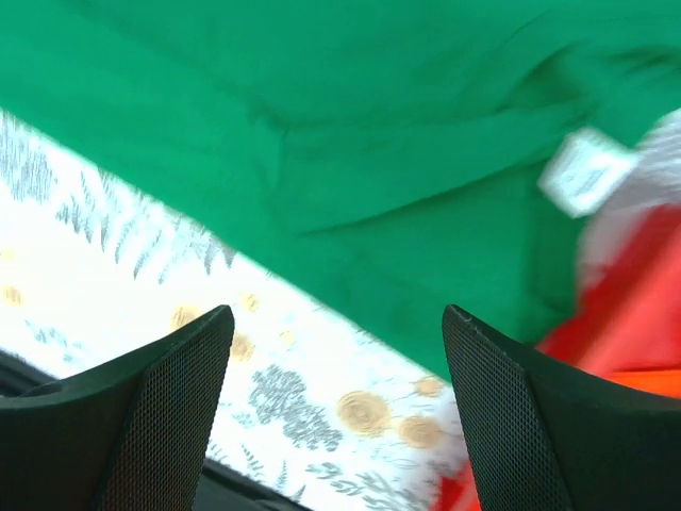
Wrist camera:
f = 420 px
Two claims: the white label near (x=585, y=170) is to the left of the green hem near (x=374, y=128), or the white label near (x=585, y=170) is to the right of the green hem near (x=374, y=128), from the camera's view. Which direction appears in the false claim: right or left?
Left.
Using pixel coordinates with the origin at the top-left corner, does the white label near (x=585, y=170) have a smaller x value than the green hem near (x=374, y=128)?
No.
